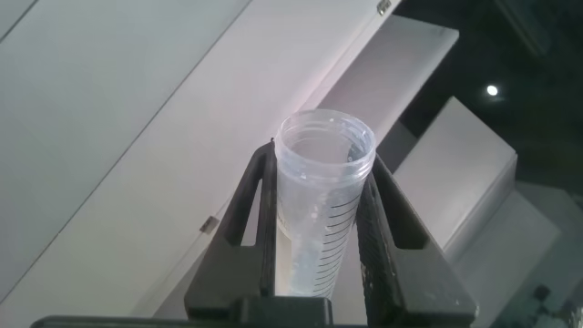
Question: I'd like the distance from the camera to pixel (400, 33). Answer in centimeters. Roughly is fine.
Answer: 103

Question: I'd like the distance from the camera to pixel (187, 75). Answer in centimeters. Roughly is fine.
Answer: 91

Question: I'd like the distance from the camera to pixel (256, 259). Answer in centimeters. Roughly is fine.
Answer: 7

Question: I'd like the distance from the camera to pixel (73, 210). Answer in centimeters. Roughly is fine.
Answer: 87

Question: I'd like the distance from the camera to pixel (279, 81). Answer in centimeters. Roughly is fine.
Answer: 78

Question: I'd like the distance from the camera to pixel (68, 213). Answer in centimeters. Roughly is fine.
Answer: 87

